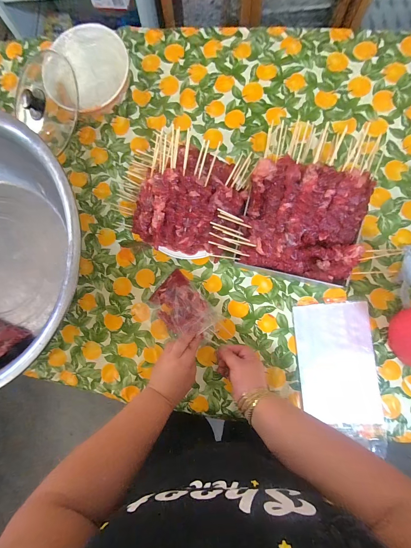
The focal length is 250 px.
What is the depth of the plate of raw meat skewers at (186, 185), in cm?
54.1
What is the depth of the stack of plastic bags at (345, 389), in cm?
54.7
